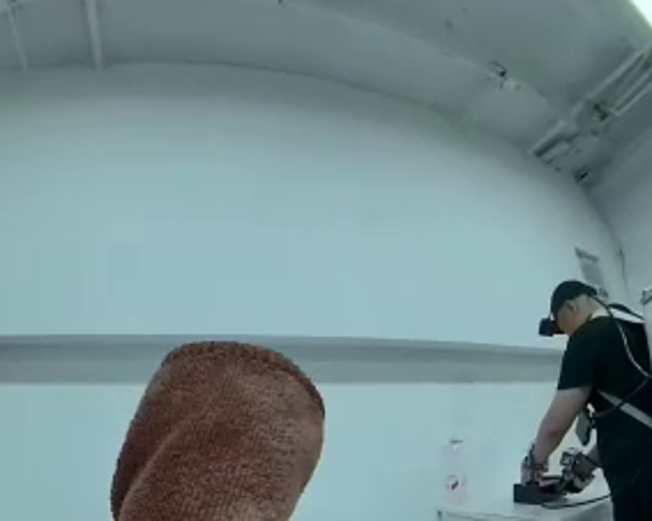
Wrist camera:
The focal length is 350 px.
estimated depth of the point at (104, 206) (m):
1.20
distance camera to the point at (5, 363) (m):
0.85
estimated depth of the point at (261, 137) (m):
1.69
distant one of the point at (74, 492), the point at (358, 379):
point at (358, 379)
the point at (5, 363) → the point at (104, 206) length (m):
0.72
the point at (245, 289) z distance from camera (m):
1.26
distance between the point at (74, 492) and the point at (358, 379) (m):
1.19
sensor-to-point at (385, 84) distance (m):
2.28
